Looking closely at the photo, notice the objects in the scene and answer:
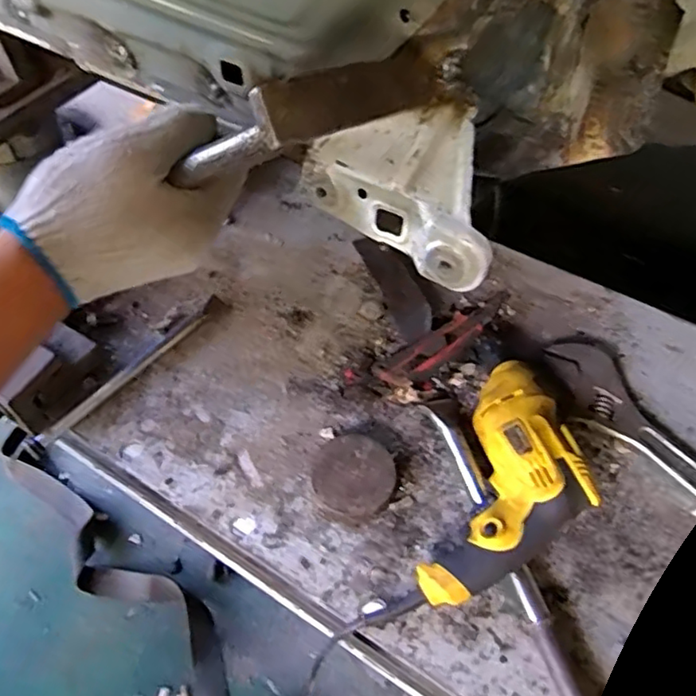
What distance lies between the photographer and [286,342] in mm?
726

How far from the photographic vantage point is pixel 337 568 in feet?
1.882

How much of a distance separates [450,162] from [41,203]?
0.671ft

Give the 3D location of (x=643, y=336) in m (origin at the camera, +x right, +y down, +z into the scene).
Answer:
(0.340, -0.013, 0.725)

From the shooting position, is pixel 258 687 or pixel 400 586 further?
pixel 258 687

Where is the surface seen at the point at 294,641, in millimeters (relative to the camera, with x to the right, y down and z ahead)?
(-88, 480, 1029)

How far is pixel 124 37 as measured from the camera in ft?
1.301

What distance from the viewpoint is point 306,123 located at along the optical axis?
0.749 ft

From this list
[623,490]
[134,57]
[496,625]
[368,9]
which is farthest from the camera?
[623,490]

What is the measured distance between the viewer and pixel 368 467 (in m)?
0.610

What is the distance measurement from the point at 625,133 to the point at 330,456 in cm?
40.4

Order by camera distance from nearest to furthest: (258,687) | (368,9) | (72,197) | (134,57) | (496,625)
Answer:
(368,9), (72,197), (134,57), (496,625), (258,687)

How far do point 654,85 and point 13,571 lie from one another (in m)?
1.196

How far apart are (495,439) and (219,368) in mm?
314

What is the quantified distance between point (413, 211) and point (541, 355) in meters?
0.455

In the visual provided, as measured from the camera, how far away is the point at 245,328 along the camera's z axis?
738mm

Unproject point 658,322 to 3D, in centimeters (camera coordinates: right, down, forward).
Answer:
(36.3, -2.9, 73.7)

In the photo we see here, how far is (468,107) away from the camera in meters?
0.294

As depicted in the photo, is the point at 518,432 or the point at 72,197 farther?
the point at 518,432

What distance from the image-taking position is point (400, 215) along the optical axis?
296 mm

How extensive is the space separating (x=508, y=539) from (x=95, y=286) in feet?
1.236

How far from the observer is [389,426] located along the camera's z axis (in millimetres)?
660
